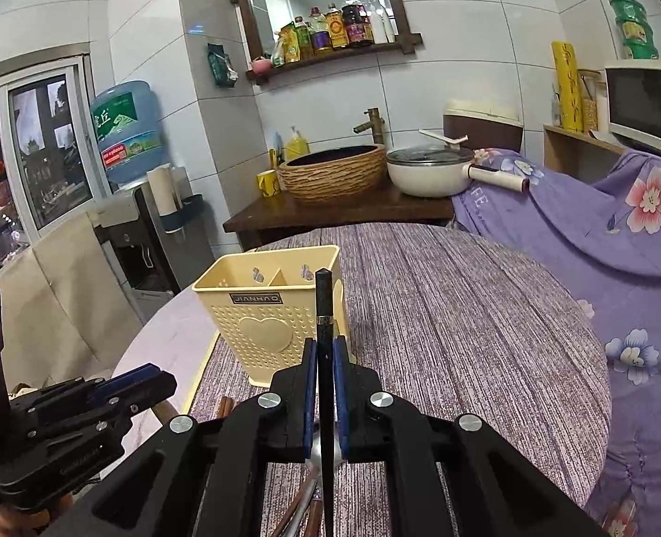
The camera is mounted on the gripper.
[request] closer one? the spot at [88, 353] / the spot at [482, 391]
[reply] spot at [482, 391]
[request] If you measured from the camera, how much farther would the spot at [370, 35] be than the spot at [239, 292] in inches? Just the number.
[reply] 22.2
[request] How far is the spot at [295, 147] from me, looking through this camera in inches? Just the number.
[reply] 46.3
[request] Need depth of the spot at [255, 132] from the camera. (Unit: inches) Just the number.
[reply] 46.4
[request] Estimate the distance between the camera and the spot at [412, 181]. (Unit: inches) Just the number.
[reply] 30.4
